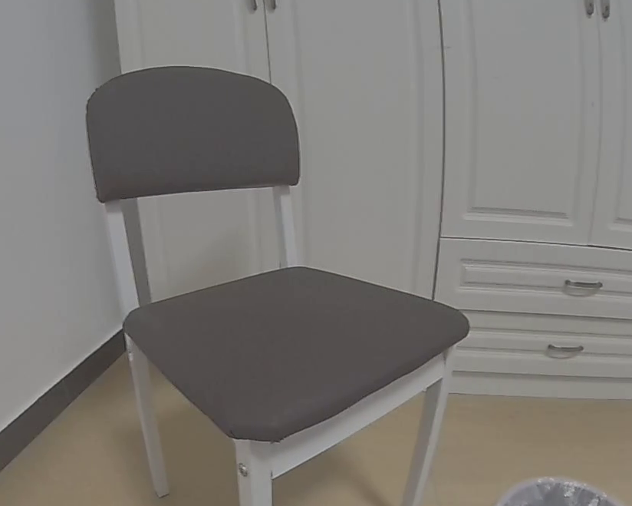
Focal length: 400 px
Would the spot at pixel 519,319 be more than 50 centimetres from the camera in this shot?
Yes
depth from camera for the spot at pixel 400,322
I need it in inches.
20.3 inches
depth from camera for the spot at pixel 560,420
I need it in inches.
38.8 inches
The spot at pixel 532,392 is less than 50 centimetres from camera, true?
No
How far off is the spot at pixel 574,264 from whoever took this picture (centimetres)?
97.4 centimetres
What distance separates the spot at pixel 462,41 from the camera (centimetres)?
88.7 centimetres
